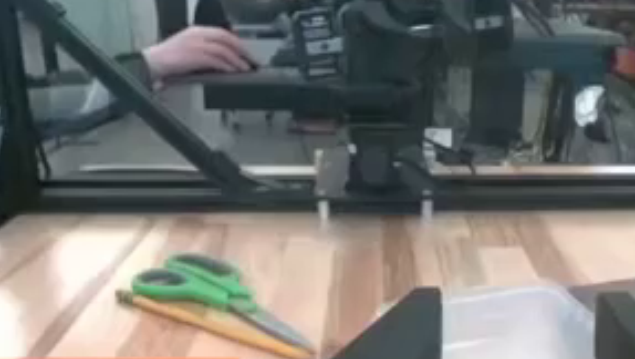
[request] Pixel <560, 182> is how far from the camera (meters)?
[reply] It's about 0.810 metres away.
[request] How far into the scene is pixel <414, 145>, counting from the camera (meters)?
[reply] The camera is 0.756 metres from pixel <414, 145>.
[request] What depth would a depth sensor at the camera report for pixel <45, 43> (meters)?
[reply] Roughly 0.807 metres from the viewpoint.
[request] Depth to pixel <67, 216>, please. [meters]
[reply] 0.779 metres from the camera.
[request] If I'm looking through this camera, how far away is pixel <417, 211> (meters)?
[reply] The depth is 0.756 metres.
